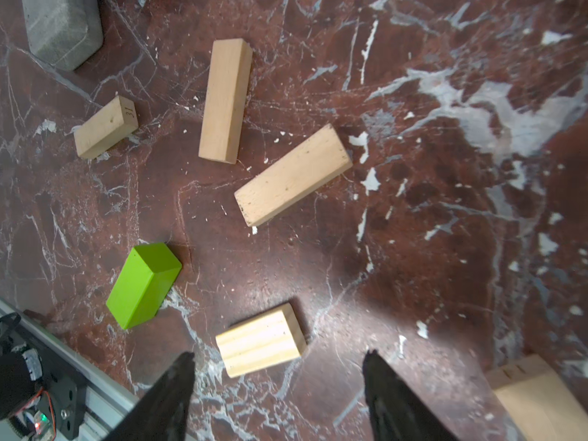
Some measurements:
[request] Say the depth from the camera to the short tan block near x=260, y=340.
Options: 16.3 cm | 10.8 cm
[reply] 16.3 cm
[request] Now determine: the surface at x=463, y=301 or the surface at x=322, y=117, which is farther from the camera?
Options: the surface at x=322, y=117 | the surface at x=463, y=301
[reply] the surface at x=322, y=117
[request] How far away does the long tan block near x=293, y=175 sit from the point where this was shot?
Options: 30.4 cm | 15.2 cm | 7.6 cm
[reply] 15.2 cm
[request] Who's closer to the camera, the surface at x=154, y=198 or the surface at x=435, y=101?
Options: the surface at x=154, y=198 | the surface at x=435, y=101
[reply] the surface at x=435, y=101
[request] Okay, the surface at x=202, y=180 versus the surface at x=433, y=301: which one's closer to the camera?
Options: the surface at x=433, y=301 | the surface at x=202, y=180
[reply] the surface at x=433, y=301
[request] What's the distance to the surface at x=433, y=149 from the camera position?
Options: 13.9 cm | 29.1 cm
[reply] 13.9 cm
